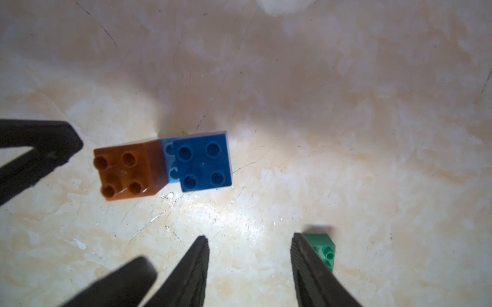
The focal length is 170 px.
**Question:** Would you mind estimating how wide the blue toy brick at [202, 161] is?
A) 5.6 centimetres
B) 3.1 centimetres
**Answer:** B

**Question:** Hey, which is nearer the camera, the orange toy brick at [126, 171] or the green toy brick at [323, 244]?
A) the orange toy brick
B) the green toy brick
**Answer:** A

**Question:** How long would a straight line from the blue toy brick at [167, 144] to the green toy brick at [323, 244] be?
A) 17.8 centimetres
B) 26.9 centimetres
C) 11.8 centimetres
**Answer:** A

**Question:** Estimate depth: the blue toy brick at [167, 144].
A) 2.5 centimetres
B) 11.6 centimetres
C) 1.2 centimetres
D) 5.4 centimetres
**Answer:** B

